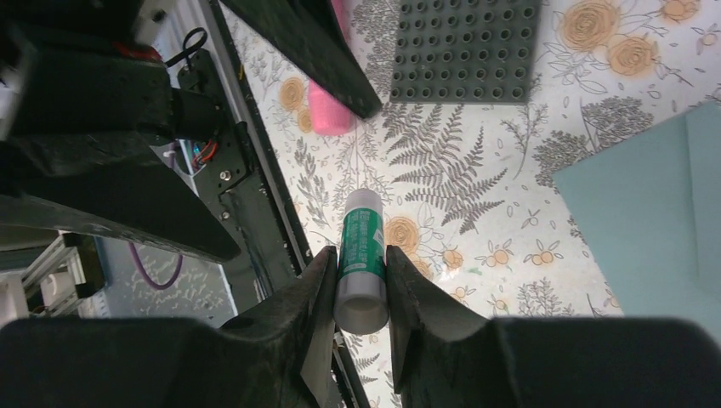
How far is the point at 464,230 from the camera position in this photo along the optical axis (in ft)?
1.121

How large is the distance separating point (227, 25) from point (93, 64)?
41.9cm

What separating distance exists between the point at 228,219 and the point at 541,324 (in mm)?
505

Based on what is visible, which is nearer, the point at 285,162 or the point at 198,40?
the point at 285,162

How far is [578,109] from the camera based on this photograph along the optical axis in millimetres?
292

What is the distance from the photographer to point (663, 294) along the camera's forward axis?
0.880 ft

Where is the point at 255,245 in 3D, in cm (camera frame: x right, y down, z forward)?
(-14.1, 4.8, 47.7)

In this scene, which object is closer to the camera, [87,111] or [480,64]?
[87,111]

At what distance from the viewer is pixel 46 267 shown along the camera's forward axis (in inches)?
30.48

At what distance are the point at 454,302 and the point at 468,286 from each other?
0.269 m

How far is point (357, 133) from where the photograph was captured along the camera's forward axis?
395mm

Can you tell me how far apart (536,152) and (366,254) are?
230 mm

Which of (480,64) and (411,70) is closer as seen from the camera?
(480,64)

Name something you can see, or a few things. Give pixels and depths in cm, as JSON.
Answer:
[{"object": "studded grey plate", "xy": [467, 51], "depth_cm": 32.1}, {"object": "glue stick", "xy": [364, 222], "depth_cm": 16.1}]

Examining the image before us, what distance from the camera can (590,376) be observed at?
0.030 m

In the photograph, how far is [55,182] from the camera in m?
0.128

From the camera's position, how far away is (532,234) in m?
0.312

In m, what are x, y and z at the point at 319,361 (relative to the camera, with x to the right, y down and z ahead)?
(-0.011, 0.037, 0.089)
